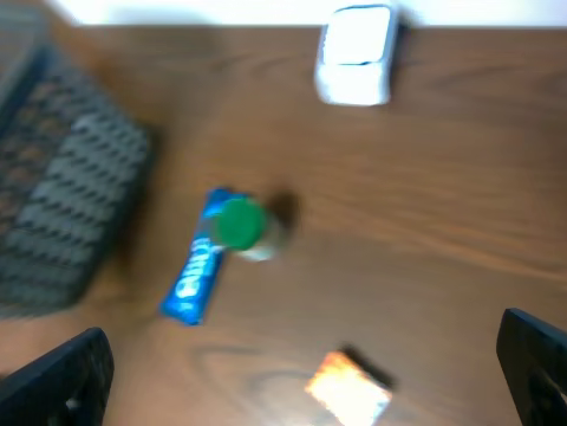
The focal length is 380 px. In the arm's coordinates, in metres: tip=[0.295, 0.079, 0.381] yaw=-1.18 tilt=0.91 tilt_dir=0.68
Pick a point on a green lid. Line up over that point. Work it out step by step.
Green lid: at (241, 219)
Spot straight below the gripper: (415, 378)
Offset right in the image: about -0.183 m
Offset up in the image: about 0.183 m
Image right, in the arm's axes = (cos(yaw), sin(yaw)) = (cos(-1.18), sin(-1.18)) = (0.381, -0.925)
Image up, in the arm's axes = (-sin(yaw), cos(yaw)) = (0.925, 0.381)
Move = offset right * image right + offset up * image up = -0.183 * (0.381, -0.925) + 0.183 * (0.925, 0.381) = (0.100, 0.239) m
New position = tip + move = (0.295, 0.079) + (0.100, 0.239) = (0.395, 0.318) m
Distance to move = sqrt(0.100^2 + 0.239^2) = 0.259 m
Lined up before the move (within 0.02 m)? 0.259 >= 0.02, so no
